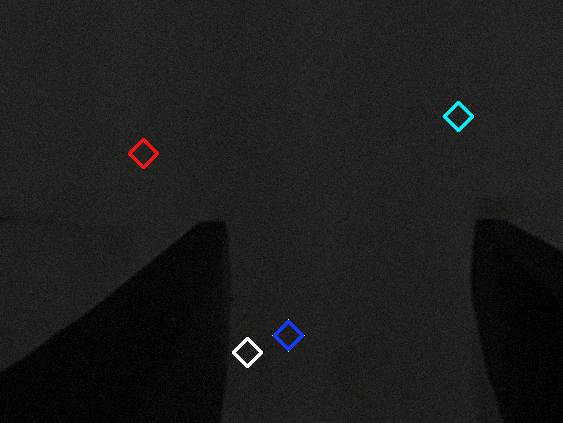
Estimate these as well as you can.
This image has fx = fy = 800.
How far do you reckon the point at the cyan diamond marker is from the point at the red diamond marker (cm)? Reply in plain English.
~8.4 centimeters
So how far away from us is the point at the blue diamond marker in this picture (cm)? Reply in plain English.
Close to 20.2 centimeters.
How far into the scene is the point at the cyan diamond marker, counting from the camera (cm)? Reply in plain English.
That's 21.4 centimeters.
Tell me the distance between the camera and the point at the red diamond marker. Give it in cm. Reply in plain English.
It's about 20.2 centimeters away.
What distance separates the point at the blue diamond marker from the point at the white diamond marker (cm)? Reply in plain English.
About 1.1 centimeters apart.
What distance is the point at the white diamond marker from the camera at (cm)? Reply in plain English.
It's roughly 20.0 centimeters from the lens.
